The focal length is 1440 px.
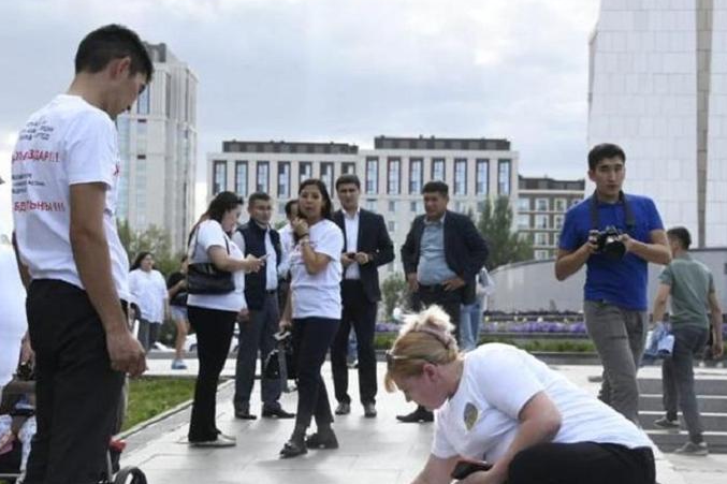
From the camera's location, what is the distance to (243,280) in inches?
443

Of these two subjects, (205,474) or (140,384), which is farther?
(140,384)

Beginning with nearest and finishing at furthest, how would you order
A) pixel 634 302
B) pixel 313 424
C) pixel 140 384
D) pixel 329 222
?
pixel 634 302 < pixel 329 222 < pixel 313 424 < pixel 140 384

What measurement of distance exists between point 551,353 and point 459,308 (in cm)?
1506

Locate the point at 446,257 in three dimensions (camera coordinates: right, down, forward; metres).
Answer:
(0.70, 0.13, 12.18)

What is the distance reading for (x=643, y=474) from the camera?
4.93 metres

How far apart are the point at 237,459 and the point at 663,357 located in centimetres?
430

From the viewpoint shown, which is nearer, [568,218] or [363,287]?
[568,218]

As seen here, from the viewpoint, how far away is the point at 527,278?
49.5 m

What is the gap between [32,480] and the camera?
4871 mm

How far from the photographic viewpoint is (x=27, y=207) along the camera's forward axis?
16.2 ft

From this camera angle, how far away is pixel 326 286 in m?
10.3

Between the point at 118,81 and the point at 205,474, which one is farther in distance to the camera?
the point at 205,474

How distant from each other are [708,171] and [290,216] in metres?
31.4

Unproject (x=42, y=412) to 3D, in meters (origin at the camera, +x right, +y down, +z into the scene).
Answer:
(-1.10, 0.59, 4.95)

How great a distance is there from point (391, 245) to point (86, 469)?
7778 mm

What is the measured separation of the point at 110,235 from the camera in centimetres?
488

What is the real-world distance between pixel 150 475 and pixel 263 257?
3144 millimetres

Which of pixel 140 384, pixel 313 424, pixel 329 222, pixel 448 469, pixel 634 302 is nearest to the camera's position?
pixel 448 469

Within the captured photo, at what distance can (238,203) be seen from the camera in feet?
39.0

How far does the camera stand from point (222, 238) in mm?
10983

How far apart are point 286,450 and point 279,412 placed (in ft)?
9.03

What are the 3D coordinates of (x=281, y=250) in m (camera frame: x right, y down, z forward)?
(-0.73, 0.08, 12.90)
